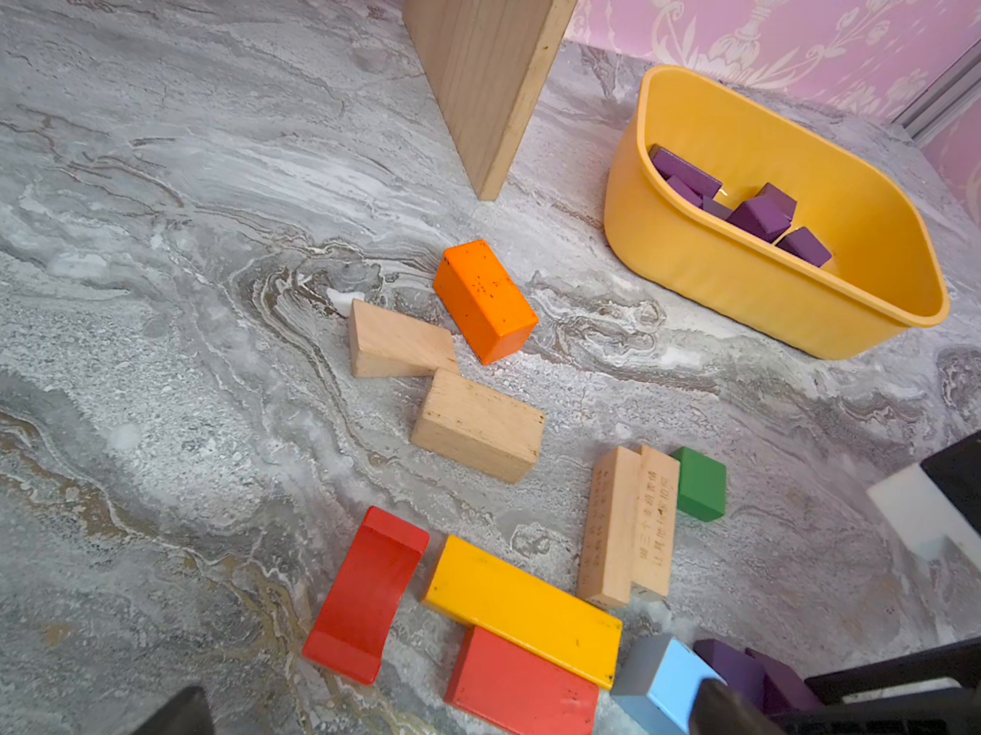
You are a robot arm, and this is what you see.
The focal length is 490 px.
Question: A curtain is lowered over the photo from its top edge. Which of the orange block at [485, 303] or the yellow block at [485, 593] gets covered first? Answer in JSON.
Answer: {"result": "the orange block"}

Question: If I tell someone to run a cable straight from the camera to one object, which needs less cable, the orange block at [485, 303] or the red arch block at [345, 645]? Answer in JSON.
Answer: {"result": "the red arch block"}

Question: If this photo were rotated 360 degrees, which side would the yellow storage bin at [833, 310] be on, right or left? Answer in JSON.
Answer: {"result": "right"}

